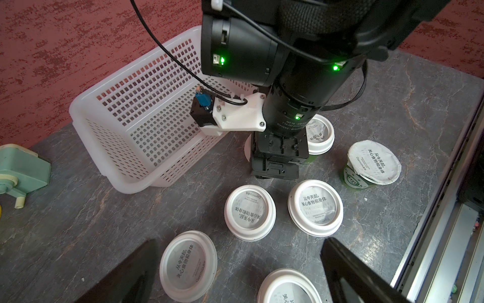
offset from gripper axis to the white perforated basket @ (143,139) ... Left by 22.5 cm, then down by 7.0 cm
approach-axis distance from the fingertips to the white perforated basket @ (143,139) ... 30.1 cm
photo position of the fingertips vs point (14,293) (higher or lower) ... Higher
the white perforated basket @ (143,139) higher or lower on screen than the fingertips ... Higher
